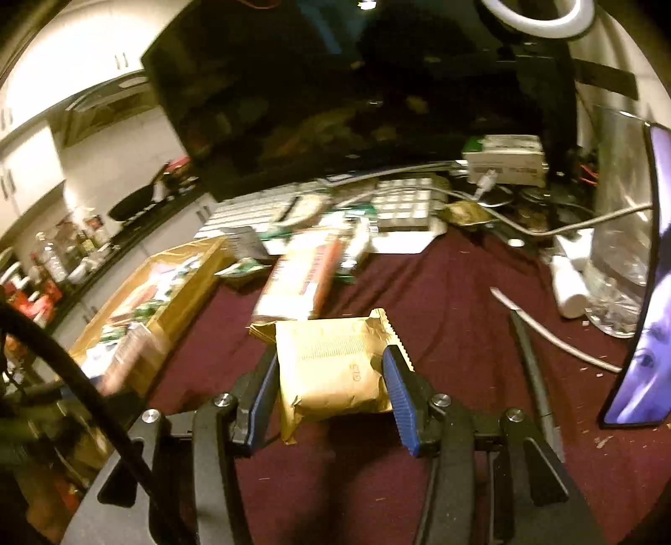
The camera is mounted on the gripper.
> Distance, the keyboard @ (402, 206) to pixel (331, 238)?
About 10 centimeters.
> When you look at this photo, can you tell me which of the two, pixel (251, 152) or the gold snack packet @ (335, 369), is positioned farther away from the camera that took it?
The farther one is pixel (251, 152).
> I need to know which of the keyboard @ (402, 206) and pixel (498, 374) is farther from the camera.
The more distant is the keyboard @ (402, 206).
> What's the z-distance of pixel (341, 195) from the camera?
Somewhere near 35 centimeters.
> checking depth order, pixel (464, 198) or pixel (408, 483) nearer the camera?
Closer: pixel (408, 483)
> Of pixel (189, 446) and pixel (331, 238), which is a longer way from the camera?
Pixel (331, 238) is the more distant one.
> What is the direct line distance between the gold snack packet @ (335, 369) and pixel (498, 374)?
Somewhere around 10 centimeters.
